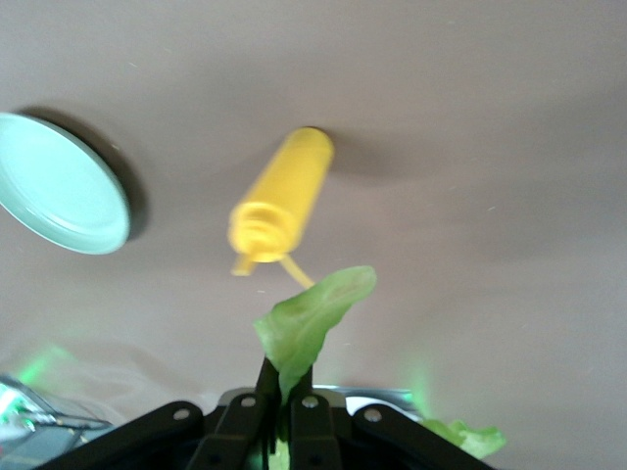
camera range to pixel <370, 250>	436mm
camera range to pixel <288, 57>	321mm
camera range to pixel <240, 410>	113mm
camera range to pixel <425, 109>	321mm
